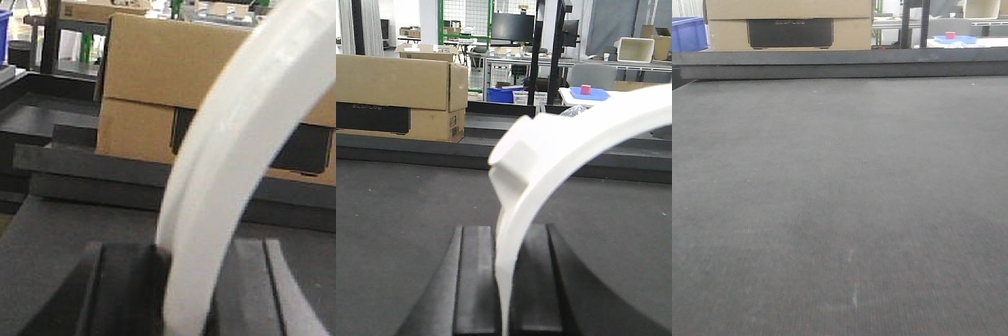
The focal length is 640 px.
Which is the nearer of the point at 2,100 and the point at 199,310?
the point at 199,310

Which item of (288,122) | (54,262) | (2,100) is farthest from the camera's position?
(2,100)

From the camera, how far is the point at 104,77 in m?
1.030

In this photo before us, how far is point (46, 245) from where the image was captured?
898mm

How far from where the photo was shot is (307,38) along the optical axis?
0.081 meters

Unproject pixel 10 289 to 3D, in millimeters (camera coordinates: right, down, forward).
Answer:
(-183, 141, 771)

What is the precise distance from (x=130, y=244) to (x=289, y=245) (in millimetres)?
872

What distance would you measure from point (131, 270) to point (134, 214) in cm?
92.7

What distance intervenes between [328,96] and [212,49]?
0.663 feet

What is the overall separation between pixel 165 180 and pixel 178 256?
2.982ft

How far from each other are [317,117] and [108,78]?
33.8 cm

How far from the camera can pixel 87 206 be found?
1033 millimetres

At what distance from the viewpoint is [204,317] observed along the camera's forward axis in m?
0.091

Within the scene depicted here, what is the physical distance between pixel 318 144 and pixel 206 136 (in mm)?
979

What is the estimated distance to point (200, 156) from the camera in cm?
9.0

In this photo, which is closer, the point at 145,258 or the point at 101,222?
the point at 145,258

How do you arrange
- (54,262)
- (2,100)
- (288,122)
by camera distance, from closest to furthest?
(288,122) < (54,262) < (2,100)

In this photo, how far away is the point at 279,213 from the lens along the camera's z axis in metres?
1.034

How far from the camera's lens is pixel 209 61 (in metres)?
0.992

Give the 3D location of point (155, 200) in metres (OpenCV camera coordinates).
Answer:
(-0.020, 0.050, 1.014)

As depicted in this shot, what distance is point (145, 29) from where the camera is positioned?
0.977 metres

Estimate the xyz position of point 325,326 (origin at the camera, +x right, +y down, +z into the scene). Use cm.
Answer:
(18.0, 18.0, 75.9)

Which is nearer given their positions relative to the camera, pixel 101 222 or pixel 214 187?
pixel 214 187
